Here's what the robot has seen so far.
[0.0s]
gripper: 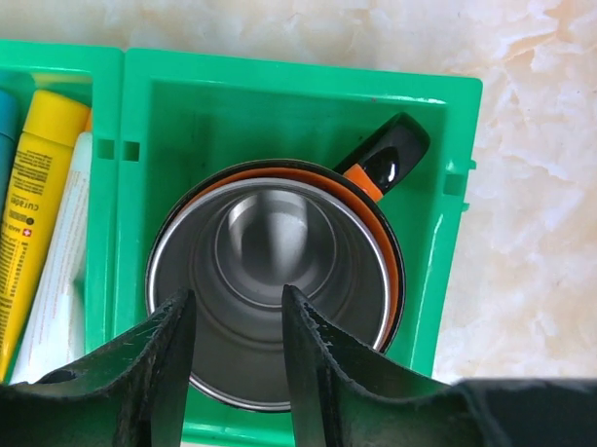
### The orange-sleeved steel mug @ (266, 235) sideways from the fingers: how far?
Right: 0.011 m.

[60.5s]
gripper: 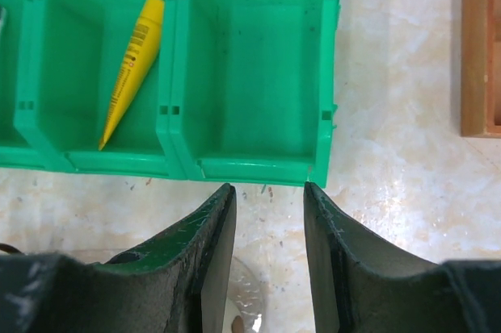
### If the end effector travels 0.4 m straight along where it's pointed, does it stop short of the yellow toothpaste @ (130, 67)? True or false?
False.

